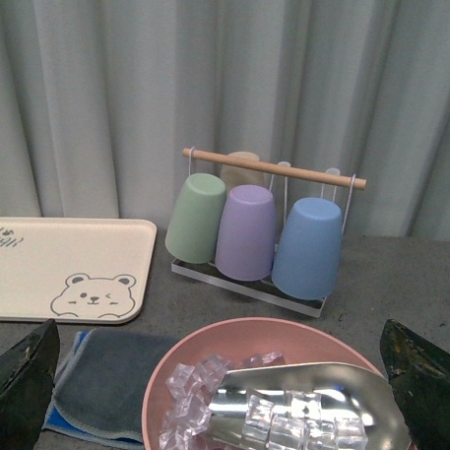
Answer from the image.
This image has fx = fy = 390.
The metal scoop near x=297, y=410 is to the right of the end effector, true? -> yes
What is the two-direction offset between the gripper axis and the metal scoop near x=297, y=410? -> 8.5 cm to the right, then 19.9 cm down
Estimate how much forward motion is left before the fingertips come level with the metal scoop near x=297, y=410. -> roughly 12.4 cm
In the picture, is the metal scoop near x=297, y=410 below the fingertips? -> yes
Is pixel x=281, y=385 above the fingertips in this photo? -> no
